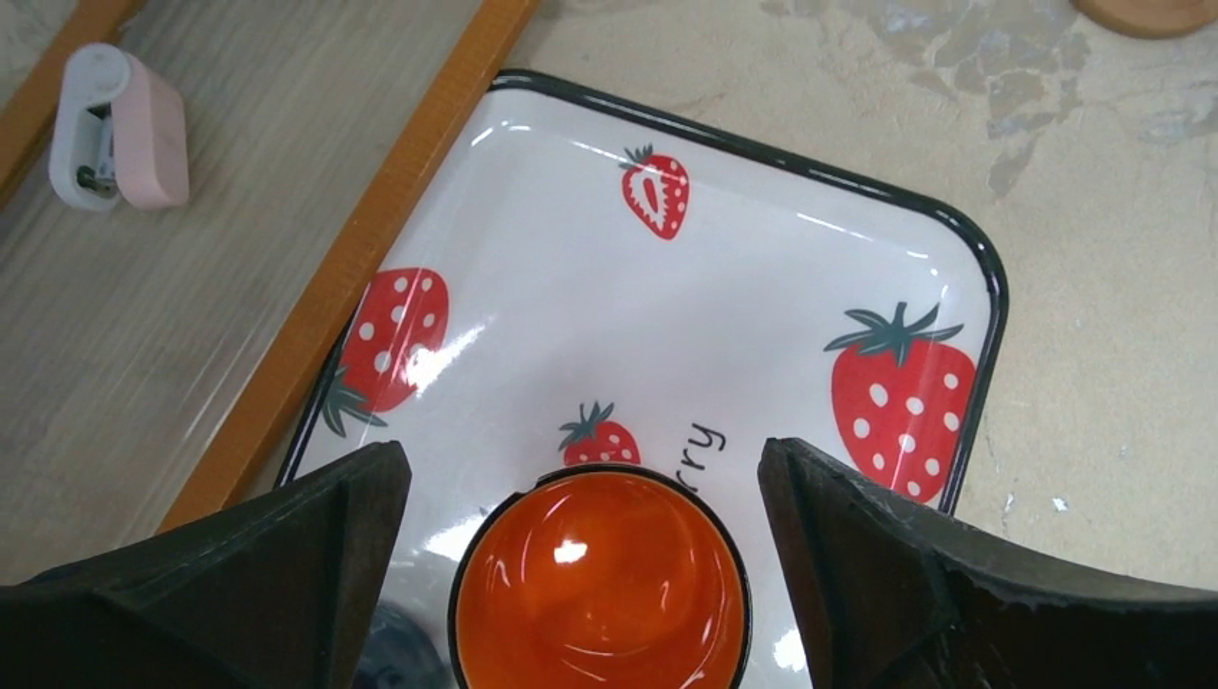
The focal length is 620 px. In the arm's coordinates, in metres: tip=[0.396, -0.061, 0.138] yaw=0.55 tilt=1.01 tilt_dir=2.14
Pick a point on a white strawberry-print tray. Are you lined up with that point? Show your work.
White strawberry-print tray: pixel (661, 294)
Spot straight below the gripper: (597, 455)
Error right in the picture ≈ 0.023 m
Error up in the picture ≈ 0.072 m
Picture right, in the arm's axes = (cos(yaw), sin(yaw)) = (cos(0.55), sin(0.55)) = (0.853, 0.523)
Picture up, in the arm's axes = (-sin(yaw), cos(yaw)) = (-0.523, 0.853)
Move = error right · picture right + error up · picture up = 0.023 · (0.853, 0.523) + 0.072 · (-0.523, 0.853) = (-0.018, 0.073) m
Goal = tip + move = (0.396, -0.061) + (-0.018, 0.073) = (0.378, 0.012) m
Distance to move = √((-0.018)² + 0.073²) = 0.075 m
Lined up (within 0.02 m)? 0.075 ≥ 0.02, so no
